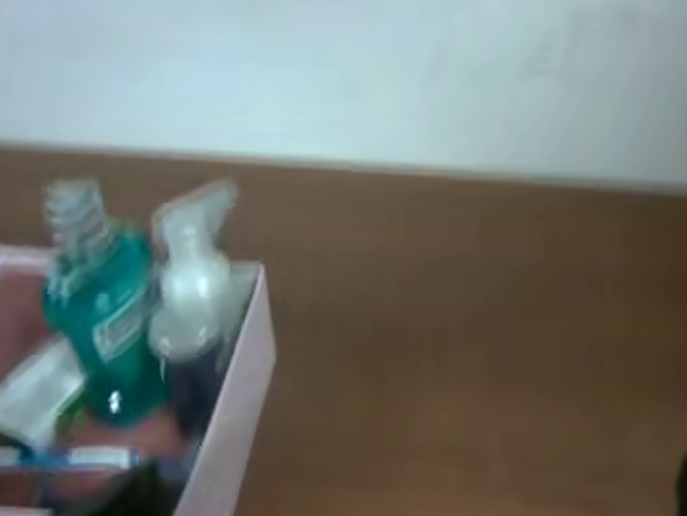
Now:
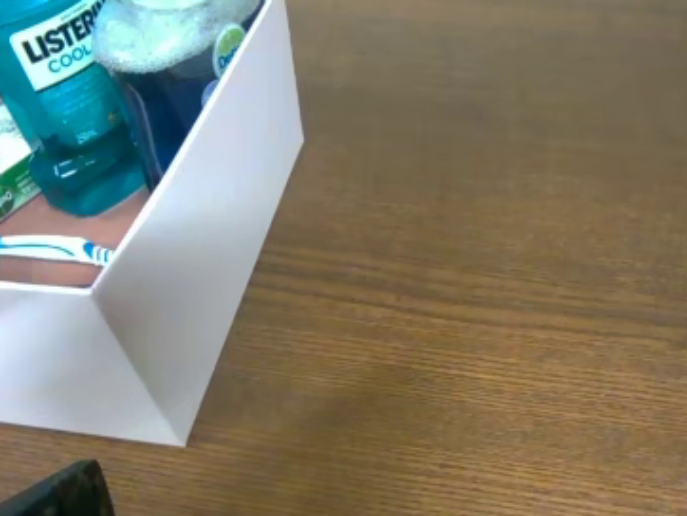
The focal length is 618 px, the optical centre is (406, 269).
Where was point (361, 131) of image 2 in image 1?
[319, 347]
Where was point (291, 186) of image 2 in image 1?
[270, 396]
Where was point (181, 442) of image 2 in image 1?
out of view
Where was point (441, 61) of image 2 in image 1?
[376, 283]
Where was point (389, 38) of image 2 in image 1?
[338, 263]
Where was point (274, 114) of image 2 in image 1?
[260, 355]
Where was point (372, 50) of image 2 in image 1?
[325, 274]
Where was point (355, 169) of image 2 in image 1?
[315, 380]
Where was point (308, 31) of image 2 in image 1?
[276, 257]
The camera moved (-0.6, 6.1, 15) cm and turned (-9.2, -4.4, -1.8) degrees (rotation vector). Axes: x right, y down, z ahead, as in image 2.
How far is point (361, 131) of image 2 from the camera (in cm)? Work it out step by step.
Match in image 1: (319, 347)
Lens distortion: small
Without the rotation = (319, 347) rotated by (9.2, 4.4, 1.8) degrees = (367, 245)
Disparity in y = 245 - 131 = 114 px
Pixels from centre = 245 - 269 = -24 px
Depth = (focal length * move down - pixels from centre * move ahead) / disparity = (618 * 6.1 - (-24) * 15) / 114 = (3769.8 - (-360)) / 114 = 4129.8 / 114 = 36.2 cm
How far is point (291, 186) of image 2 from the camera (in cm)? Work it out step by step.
Match in image 1: (270, 396)
Lens distortion: small
Without the rotation = (270, 396) rotated by (9.2, 4.4, 1.8) degrees = (319, 291)
Disparity in y = 291 - 186 = 105 px
Pixels from centre = 291 - 269 = 22 px
Depth = (focal length * move down - pixels from centre * move ahead) / disparity = (618 * 6.1 - 22 * 15) / 105 = (3769.8 - 330) / 105 = 3439.8 / 105 = 32.8 cm
